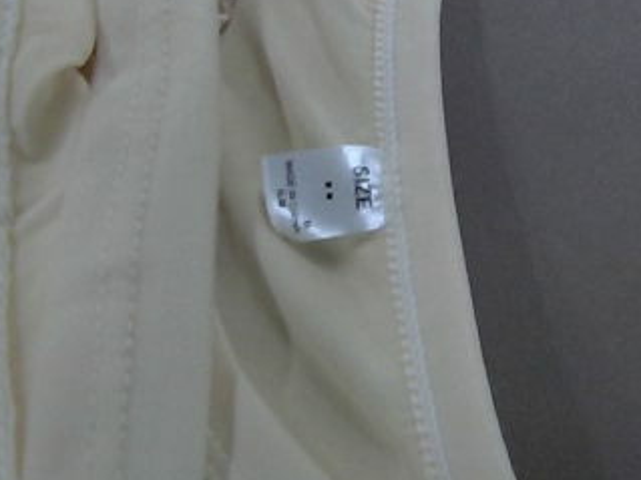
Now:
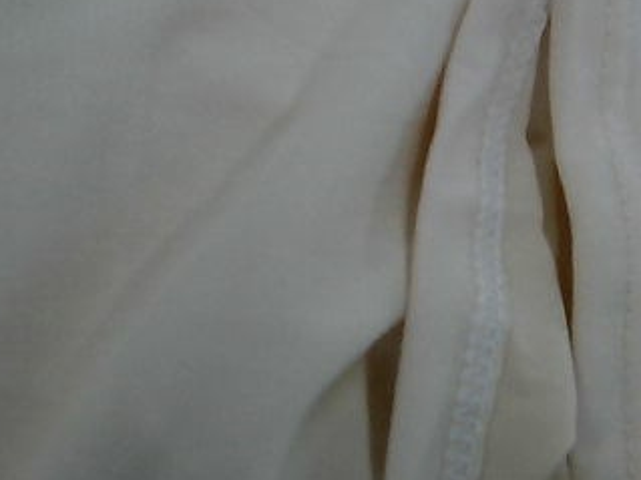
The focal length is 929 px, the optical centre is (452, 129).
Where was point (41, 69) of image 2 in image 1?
out of view
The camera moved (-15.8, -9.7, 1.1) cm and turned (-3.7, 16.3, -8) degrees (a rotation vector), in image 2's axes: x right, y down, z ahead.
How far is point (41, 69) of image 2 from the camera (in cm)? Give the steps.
In image 1: out of view, so can't triangulate
Depth ≈ 18.1 cm
